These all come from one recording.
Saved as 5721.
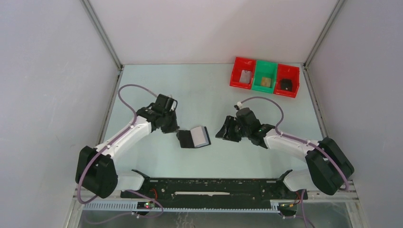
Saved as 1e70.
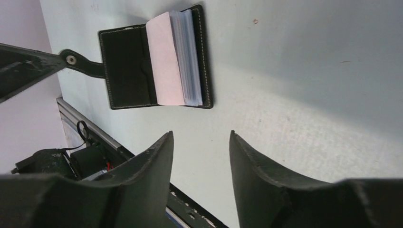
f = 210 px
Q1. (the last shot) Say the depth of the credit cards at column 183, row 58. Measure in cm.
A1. 21.8 cm

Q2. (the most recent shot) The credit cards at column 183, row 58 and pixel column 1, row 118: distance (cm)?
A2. 63.4 cm

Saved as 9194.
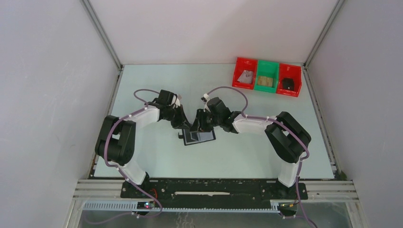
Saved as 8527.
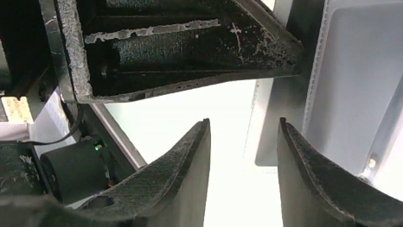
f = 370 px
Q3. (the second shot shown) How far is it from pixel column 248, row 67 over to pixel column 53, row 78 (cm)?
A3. 66.3 cm

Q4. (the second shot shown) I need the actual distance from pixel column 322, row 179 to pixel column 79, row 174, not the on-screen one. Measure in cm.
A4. 44.0 cm

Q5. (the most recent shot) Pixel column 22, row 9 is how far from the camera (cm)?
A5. 11.0 cm

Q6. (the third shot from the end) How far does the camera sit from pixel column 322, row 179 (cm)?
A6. 17.1 cm

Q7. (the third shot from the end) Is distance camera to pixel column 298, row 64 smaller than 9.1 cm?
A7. No

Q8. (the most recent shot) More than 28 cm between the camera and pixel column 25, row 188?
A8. Yes

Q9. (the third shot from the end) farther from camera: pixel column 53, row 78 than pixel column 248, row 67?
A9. Yes

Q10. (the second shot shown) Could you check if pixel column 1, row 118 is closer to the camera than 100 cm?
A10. Yes

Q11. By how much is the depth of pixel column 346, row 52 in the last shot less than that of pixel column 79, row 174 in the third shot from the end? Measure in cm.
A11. 28.4 cm

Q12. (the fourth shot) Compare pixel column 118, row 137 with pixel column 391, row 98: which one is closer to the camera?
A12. Pixel column 391, row 98

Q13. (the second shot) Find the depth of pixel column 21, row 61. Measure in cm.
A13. 20.7 cm

